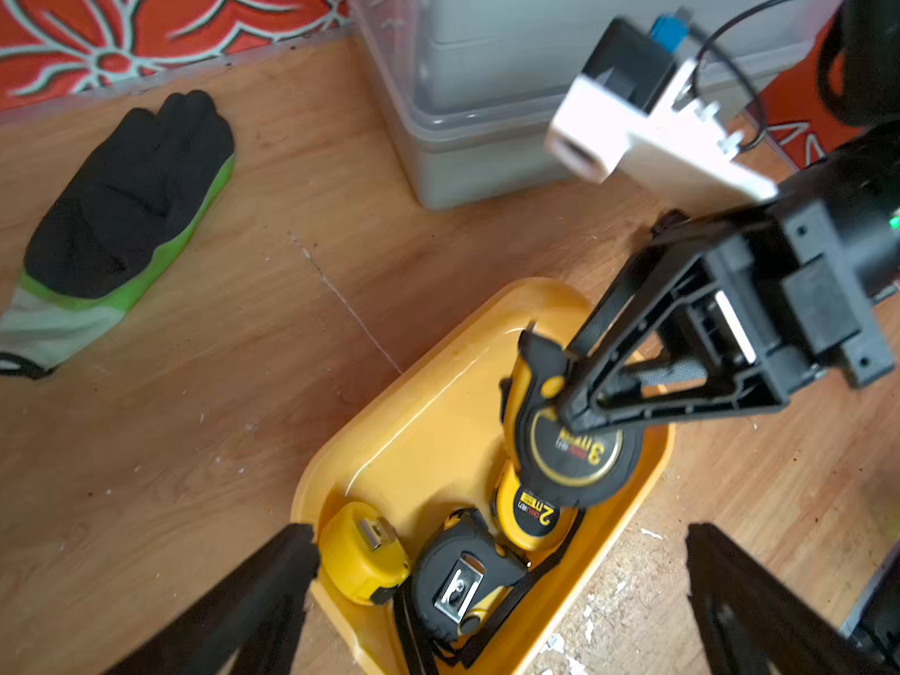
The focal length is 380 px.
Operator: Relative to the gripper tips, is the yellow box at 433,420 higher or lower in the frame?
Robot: Higher.
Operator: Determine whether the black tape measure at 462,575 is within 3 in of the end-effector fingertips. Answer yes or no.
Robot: No.
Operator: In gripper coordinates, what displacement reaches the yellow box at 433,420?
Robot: Left by 1.8 in, then down by 4.4 in, then forward by 7.0 in.
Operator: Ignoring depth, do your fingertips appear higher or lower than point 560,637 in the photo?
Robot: Higher.
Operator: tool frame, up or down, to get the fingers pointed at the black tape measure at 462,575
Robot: Down.
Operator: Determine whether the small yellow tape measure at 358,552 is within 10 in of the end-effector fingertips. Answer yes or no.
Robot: Yes.
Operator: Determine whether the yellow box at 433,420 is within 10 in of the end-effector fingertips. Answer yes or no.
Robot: Yes.
